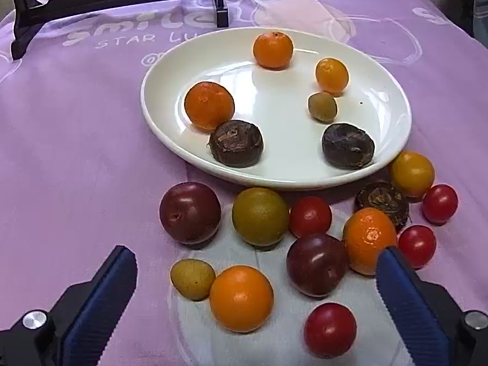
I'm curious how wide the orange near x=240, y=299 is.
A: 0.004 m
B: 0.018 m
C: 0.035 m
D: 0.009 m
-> C: 0.035 m
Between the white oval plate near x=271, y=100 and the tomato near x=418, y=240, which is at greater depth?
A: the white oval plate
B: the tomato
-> A: the white oval plate
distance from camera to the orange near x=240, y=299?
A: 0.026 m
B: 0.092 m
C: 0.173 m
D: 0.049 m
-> C: 0.173 m
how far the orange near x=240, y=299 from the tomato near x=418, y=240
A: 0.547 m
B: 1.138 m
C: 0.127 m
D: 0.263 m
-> C: 0.127 m
